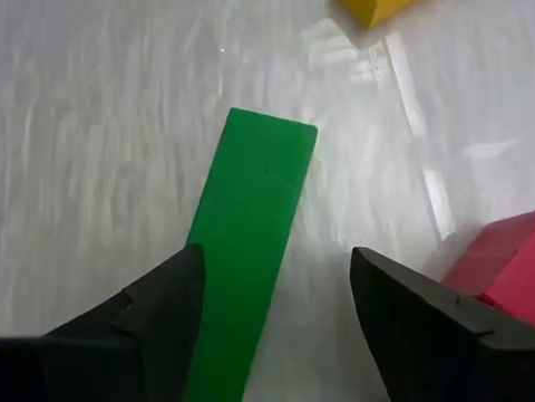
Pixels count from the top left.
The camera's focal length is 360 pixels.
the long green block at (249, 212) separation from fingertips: 2cm
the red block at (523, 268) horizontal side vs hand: right
